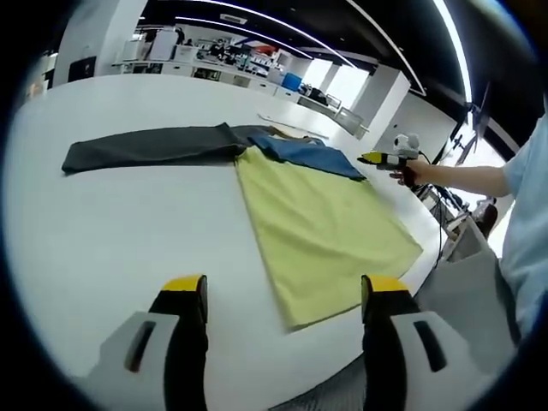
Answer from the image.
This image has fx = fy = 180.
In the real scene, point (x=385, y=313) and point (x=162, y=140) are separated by 33.3 cm, point to point.
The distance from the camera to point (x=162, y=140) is 23.2 cm.
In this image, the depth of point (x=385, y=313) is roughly 6.4 cm.
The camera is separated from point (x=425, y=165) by 38.1 cm.
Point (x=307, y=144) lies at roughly 43.0 cm from the camera.
